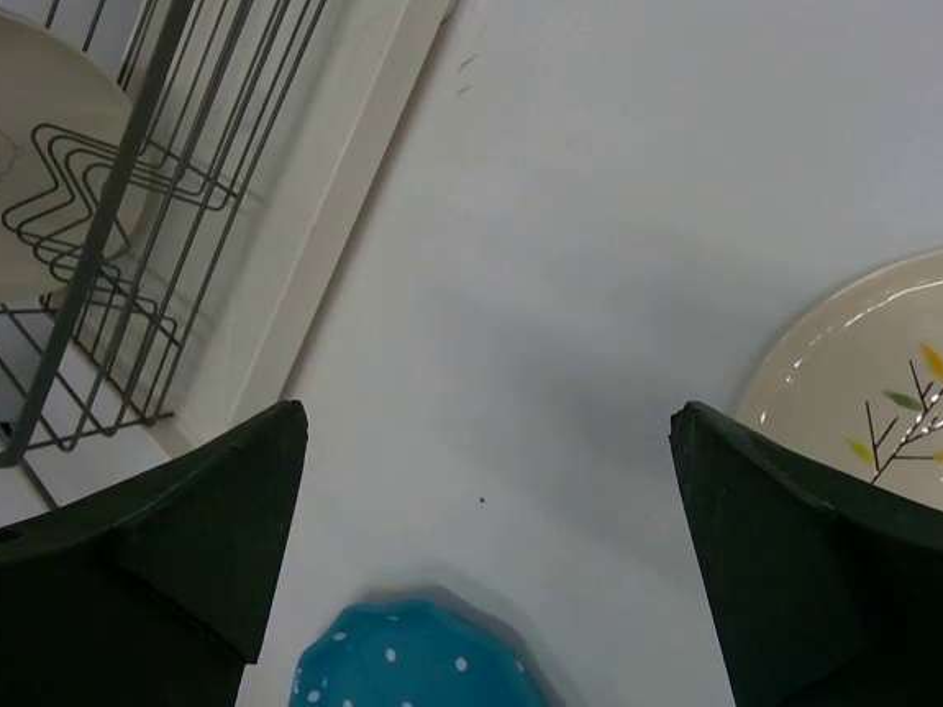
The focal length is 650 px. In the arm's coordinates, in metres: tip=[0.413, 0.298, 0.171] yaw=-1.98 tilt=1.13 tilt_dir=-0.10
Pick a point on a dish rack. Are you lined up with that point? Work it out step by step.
Dish rack: at (281, 38)
Going straight down, the gripper lands at: (697, 426)
Offset right in the image ≈ -0.264 m
Offset up in the image ≈ 0.274 m
Image right, in the arm's axes = (cos(yaw), sin(yaw)) = (cos(-1.98), sin(-1.98)) = (-0.398, -0.917)
Image up, in the arm's axes = (-sin(yaw), cos(yaw)) = (0.917, -0.398)
Move = offset right × image right + offset up × image up = -0.264 × (-0.398, -0.917) + 0.274 × (0.917, -0.398) = (0.356, 0.133) m
Target = tip + move = (0.413, 0.298) + (0.356, 0.133) = (0.769, 0.431) m
Length of the move = √(0.356² + 0.133²) = 0.380 m
Lined up (within 0.02 m)? 0.380 ≥ 0.02, so no
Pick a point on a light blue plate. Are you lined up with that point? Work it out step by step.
Light blue plate: at (409, 653)
Going straight down, the gripper lands at: (697, 426)
Offset right in the image ≈ -0.164 m
Offset up in the image ≈ -0.122 m
Image right, in the arm's axes = (cos(yaw), sin(yaw)) = (cos(-1.98), sin(-1.98)) = (-0.398, -0.917)
Image up, in the arm's axes = (-sin(yaw), cos(yaw)) = (0.917, -0.398)
Move = offset right × image right + offset up × image up = -0.164 × (-0.398, -0.917) + (-0.122) × (0.917, -0.398) = (-0.047, 0.199) m
Target = tip + move = (0.413, 0.298) + (-0.047, 0.199) = (0.366, 0.497) m
Length of the move = √((-0.047)² + 0.199²) = 0.204 m
Lined up (within 0.02 m)? 0.204 ≥ 0.02, so no
